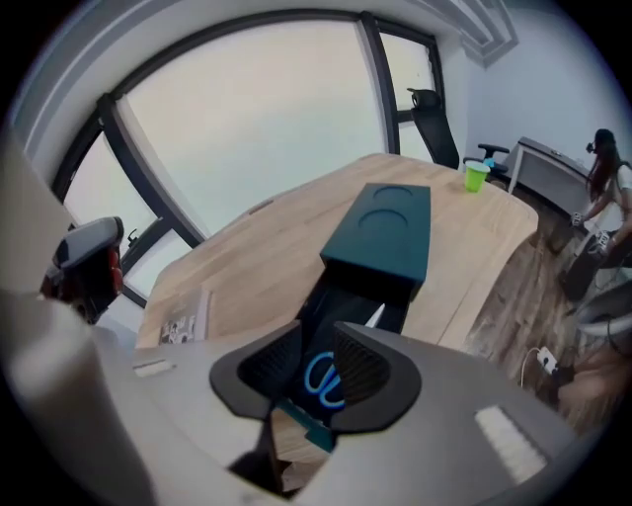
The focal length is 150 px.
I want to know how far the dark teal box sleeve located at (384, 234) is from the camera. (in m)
0.224
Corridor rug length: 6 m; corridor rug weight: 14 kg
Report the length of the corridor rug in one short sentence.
The corridor rug is 6 m long.
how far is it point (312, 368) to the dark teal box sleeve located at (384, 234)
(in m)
0.224
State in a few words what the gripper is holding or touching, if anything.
Possibly the open drawer-style box
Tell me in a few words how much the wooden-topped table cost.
Can't tell from the photo
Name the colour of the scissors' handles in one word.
Blue
